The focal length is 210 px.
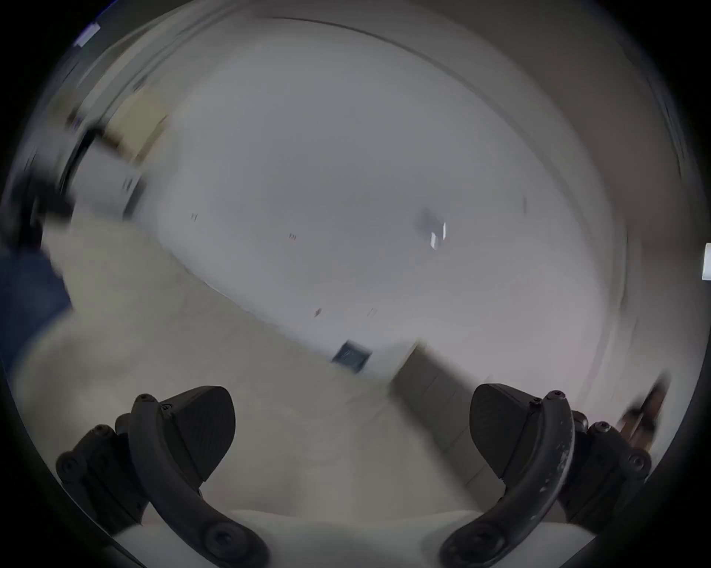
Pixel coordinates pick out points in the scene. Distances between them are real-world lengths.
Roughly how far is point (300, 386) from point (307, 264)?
672 millimetres

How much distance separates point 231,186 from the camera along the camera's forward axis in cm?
102.0

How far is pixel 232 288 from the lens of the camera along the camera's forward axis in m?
1.045

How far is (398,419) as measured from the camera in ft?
2.403

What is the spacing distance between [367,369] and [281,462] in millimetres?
938

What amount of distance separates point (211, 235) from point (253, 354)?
0.814 meters

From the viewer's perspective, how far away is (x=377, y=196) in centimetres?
116.4

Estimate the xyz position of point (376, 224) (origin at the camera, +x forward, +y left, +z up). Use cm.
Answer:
(117.3, -11.6, 34.6)

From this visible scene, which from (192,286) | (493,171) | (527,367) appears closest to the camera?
(192,286)

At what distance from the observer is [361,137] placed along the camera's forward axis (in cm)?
112.0

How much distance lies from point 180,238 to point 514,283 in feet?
7.909

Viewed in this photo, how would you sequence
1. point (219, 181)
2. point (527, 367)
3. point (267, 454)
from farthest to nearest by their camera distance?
point (527, 367)
point (219, 181)
point (267, 454)

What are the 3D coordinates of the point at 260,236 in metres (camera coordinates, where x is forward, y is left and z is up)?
(1.067, 0.527, 0.265)

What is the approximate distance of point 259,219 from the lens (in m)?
1.062

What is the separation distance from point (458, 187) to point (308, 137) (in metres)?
1.047

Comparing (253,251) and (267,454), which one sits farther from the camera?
(253,251)

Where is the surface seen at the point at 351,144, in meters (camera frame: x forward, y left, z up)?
(1.113, 0.029, 0.871)

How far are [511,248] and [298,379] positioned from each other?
5.631ft

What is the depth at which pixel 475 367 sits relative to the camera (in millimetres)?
1344

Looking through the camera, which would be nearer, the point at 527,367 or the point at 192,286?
the point at 192,286

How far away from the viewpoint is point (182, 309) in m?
0.551

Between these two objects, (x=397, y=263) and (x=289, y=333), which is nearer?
(x=289, y=333)

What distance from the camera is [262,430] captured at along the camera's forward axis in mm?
353
